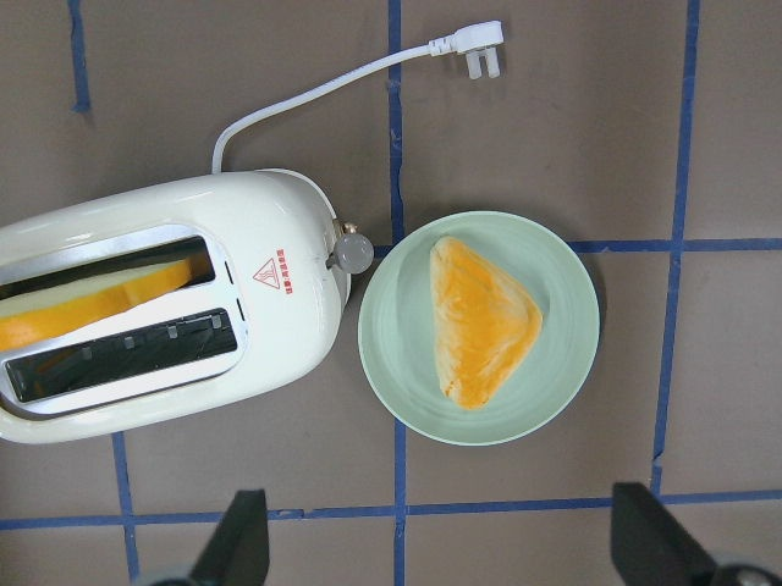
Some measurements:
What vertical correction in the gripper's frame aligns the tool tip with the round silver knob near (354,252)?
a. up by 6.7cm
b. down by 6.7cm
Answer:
a
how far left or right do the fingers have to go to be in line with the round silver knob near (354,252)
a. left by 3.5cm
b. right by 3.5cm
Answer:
a
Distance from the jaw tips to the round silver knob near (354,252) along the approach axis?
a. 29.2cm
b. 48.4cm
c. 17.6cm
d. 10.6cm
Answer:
c
